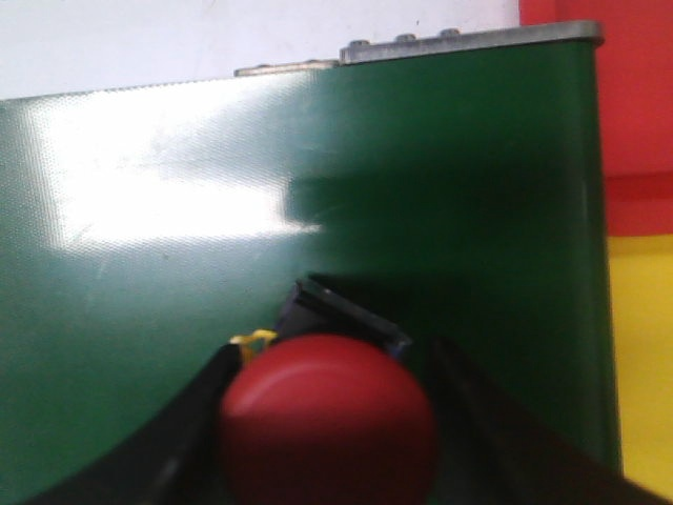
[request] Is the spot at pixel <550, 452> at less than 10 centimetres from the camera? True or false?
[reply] true
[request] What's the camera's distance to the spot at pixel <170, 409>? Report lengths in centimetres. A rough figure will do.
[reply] 8 centimetres
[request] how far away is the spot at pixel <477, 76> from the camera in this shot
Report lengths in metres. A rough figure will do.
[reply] 0.16 metres
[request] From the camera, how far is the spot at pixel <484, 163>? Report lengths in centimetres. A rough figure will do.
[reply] 16 centimetres
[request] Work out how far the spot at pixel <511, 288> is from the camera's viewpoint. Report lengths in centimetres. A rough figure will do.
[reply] 16 centimetres
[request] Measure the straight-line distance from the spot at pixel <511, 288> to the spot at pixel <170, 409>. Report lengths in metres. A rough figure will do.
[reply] 0.11 metres
